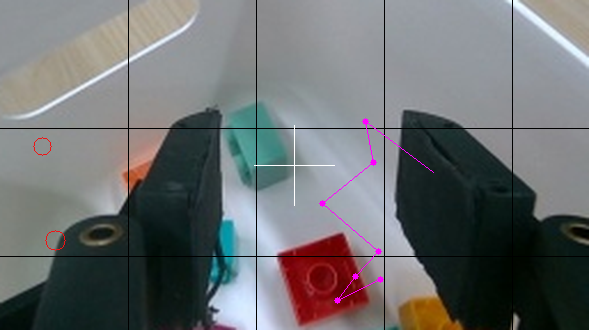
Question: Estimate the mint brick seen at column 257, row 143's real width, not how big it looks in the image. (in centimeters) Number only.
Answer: 2.7

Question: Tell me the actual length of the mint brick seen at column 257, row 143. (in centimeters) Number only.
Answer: 4.0

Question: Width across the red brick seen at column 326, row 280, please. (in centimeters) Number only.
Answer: 3.1

